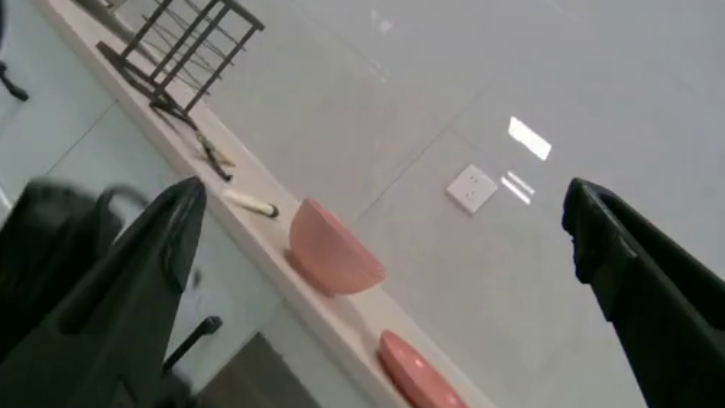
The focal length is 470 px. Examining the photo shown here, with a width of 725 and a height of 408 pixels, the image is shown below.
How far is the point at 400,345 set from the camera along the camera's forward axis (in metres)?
0.614

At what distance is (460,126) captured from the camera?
114.9cm

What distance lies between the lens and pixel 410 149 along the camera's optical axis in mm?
1166

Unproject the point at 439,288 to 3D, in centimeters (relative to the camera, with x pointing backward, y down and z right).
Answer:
(-107.1, 19.2, 17.0)

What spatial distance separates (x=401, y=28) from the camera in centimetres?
125.4

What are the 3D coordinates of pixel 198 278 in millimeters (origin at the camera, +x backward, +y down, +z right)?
(-572, 91, -200)

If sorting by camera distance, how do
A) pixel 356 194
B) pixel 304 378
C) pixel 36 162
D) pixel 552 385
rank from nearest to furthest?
pixel 304 378 → pixel 36 162 → pixel 552 385 → pixel 356 194

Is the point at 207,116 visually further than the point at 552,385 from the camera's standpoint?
Yes

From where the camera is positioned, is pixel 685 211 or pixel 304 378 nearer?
pixel 304 378

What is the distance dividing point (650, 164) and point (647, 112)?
0.397 feet

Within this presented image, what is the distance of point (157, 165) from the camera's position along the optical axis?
61.7 cm

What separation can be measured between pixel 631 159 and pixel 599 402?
51.4 centimetres

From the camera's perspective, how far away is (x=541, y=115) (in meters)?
1.109

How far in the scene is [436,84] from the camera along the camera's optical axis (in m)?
1.190

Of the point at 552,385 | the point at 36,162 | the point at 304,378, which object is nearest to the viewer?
the point at 304,378

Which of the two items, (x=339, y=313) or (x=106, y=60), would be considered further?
(x=106, y=60)

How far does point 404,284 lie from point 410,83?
0.507 metres

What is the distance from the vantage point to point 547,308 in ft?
3.308

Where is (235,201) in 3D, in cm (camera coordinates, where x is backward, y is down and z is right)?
(-61.0, -0.2, -16.6)

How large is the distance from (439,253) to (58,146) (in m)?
0.767

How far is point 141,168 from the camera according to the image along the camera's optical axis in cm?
62.4

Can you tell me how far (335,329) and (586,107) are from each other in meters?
0.875

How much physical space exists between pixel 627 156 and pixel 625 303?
108.6cm
